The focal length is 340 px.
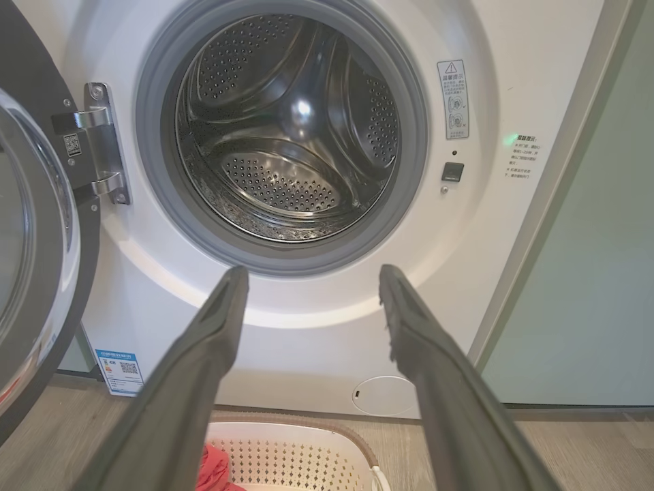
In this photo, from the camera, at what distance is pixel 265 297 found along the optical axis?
0.497 m

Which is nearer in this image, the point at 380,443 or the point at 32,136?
the point at 32,136

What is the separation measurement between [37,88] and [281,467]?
549 millimetres

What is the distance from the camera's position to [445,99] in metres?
0.352

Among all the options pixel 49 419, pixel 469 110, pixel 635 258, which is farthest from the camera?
pixel 49 419

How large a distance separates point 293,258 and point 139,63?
11.38 inches

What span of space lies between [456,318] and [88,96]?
53.7cm

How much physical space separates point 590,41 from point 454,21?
132 mm

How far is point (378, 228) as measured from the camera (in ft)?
1.427

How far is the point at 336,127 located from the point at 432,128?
1.100 ft

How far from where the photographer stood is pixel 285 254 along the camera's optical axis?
1.568 feet

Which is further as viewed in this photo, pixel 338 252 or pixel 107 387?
pixel 107 387

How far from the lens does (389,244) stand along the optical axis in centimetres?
44.8

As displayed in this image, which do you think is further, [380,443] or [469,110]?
[380,443]

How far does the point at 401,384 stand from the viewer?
0.567 m

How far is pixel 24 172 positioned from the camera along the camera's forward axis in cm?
26.1

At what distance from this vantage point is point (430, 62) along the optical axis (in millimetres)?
333

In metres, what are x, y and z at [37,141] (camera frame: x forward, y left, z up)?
(0.229, 0.206, 0.074)

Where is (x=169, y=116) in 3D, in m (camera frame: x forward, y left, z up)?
(0.377, 0.180, 0.148)

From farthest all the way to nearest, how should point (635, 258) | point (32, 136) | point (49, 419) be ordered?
point (49, 419), point (635, 258), point (32, 136)

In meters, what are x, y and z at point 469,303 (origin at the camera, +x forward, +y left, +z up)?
(0.472, -0.199, -0.081)

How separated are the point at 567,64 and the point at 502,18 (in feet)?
0.267

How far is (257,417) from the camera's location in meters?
0.469
